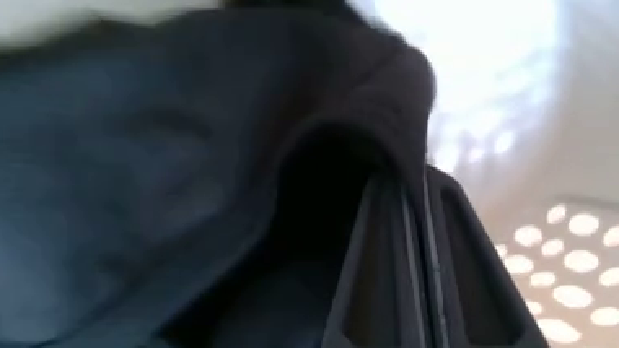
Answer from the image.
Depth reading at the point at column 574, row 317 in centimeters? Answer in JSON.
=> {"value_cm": 29.0}
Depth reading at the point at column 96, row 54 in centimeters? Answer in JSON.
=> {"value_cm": 15.0}
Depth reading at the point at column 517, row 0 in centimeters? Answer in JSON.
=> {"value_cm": 45.5}
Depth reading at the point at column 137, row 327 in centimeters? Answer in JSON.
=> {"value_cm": 14.1}
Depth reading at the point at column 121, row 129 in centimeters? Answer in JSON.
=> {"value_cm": 14.7}
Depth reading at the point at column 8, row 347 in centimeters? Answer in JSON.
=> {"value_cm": 14.3}
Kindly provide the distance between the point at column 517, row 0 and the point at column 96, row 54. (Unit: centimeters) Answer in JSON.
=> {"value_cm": 40.6}
